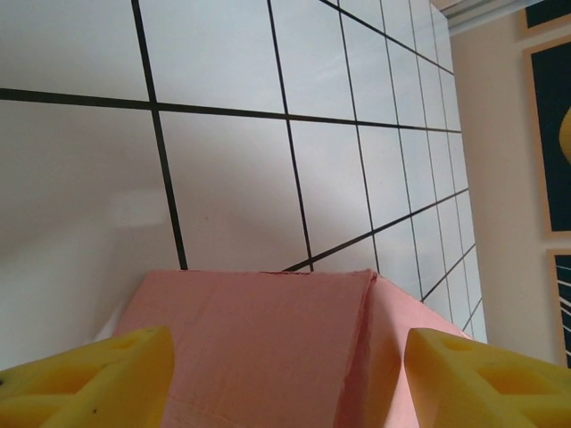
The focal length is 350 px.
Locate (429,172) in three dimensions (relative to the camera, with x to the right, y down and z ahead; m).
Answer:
(0.192, -0.057, 0.464)

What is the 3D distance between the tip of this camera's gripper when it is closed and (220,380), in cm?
2.1

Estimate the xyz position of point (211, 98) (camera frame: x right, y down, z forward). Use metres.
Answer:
(-0.039, -0.063, 0.190)

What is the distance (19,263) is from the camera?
11.9 centimetres

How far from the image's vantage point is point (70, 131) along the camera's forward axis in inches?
5.31

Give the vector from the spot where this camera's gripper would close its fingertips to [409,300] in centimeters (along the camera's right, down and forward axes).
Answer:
(3.6, -0.9, 1.1)

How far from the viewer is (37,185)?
12.5 centimetres

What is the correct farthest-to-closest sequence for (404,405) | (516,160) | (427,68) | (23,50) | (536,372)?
1. (516,160)
2. (427,68)
3. (23,50)
4. (404,405)
5. (536,372)

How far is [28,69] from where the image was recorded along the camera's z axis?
0.126 meters

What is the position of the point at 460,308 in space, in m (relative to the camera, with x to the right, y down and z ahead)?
(0.267, 0.139, 0.529)

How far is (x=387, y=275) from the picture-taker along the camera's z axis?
1.118 ft

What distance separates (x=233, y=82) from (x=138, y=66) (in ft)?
0.192

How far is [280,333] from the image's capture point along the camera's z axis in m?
0.094

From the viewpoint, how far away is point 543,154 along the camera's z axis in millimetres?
600

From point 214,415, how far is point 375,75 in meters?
0.346

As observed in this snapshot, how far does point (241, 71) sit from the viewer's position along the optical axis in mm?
209

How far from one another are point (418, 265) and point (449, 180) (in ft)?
0.632

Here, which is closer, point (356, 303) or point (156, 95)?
point (356, 303)

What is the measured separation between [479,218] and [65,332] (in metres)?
0.699

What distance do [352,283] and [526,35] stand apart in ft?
2.349

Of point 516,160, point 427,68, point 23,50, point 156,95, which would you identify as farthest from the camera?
point 516,160

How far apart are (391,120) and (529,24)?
1.397ft

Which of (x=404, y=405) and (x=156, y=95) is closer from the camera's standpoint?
(x=404, y=405)

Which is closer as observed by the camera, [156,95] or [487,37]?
[156,95]

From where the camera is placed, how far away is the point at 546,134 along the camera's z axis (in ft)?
1.949

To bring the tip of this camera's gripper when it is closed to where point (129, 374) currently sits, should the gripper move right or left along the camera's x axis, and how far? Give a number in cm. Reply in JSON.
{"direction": "left", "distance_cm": 3.2}

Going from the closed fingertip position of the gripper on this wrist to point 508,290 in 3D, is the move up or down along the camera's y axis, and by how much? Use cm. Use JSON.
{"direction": "down", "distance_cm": 10.4}
